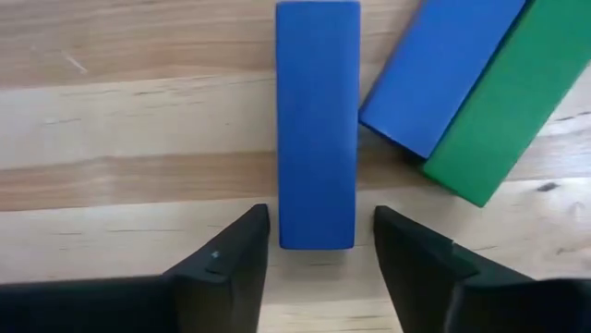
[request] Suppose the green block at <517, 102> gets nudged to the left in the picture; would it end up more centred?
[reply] yes
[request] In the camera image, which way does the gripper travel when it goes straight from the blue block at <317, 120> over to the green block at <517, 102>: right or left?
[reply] right
